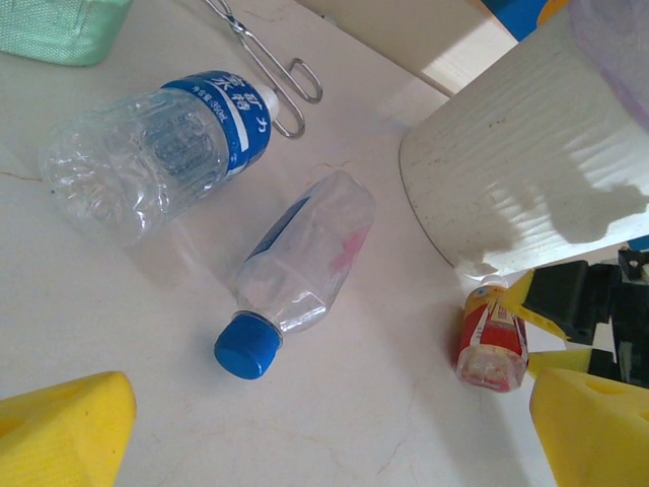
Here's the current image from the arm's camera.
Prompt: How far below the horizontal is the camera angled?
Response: Approximately 40°

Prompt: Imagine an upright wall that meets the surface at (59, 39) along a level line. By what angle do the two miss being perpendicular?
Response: Approximately 89°

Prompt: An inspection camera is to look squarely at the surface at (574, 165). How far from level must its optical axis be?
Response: Approximately 7°

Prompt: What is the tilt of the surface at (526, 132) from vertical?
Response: Approximately 9°

